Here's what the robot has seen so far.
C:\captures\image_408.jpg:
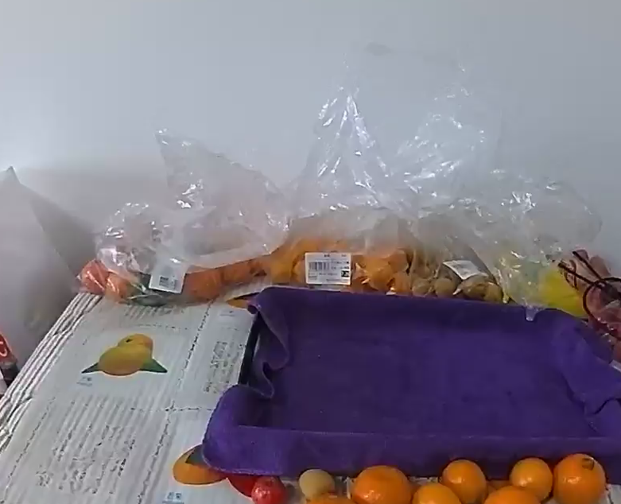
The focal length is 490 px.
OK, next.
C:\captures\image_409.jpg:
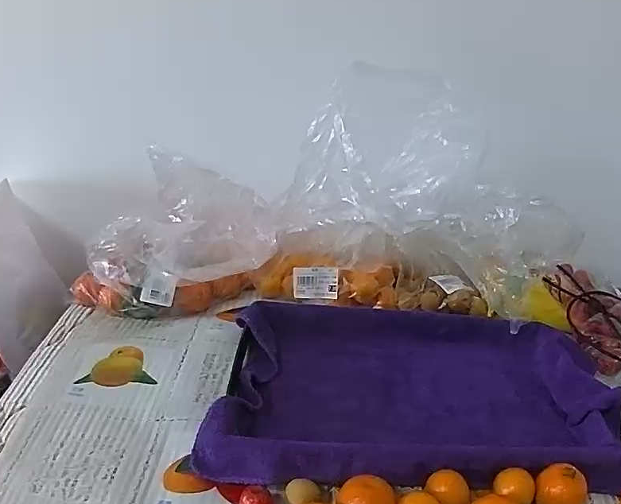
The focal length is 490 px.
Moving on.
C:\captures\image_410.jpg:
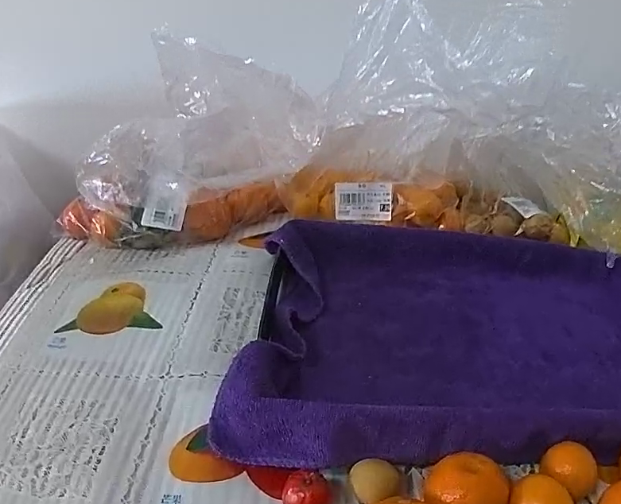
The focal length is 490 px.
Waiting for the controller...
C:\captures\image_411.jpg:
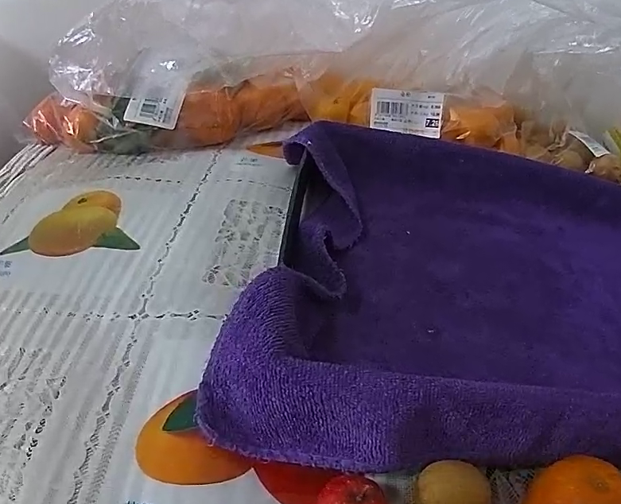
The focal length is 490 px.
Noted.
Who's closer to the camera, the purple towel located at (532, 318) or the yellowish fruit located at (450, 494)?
the yellowish fruit
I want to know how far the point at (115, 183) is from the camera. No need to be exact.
Depth: 30 cm.
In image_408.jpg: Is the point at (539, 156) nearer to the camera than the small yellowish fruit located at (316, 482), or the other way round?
The small yellowish fruit located at (316, 482) is closer.
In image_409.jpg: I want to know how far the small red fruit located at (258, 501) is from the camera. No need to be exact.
Looks like 30 cm.
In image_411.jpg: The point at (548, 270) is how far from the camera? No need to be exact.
I'd say 25 cm.
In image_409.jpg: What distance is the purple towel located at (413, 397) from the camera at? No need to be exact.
Approximately 42 cm.
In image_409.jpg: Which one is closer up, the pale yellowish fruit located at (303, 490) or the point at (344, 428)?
It looks like the pale yellowish fruit located at (303, 490) is nearer.
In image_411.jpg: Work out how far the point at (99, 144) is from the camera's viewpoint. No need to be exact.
Roughly 33 cm from the viewpoint.
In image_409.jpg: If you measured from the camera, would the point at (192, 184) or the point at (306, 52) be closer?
The point at (192, 184).
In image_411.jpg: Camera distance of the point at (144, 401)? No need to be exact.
Approximately 17 cm.
